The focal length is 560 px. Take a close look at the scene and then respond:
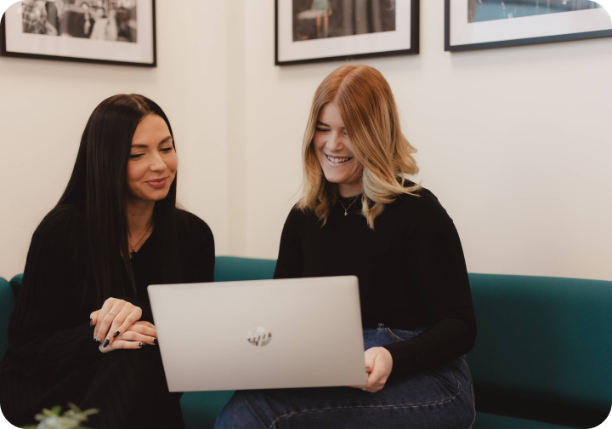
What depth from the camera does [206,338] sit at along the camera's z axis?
105cm

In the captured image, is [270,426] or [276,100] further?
[276,100]

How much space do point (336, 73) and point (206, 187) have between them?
113cm

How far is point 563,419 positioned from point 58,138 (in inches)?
76.7

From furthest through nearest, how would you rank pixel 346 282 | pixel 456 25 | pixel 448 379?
pixel 456 25 → pixel 448 379 → pixel 346 282

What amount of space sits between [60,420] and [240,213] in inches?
71.2

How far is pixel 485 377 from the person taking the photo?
1.67 meters

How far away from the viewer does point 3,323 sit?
1.67 metres

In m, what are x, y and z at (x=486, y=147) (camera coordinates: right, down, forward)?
(0.60, -0.22, 1.88)

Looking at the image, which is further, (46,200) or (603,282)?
(46,200)

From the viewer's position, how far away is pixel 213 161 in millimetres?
2396

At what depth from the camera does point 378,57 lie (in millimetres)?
2043

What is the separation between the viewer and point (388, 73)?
2043 mm

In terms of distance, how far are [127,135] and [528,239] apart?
4.20 feet

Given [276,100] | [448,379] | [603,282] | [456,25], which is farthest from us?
[276,100]

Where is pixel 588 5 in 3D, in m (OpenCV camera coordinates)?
(0.84, -0.62, 1.66)

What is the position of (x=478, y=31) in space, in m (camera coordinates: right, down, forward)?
(0.56, -0.59, 1.83)

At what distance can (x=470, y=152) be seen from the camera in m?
1.91

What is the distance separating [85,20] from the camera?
212 centimetres

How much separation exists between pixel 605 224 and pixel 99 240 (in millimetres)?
1468

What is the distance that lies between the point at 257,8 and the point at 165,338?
5.50 ft

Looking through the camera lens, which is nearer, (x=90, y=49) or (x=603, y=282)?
(x=603, y=282)

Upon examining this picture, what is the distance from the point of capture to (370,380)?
3.71 ft
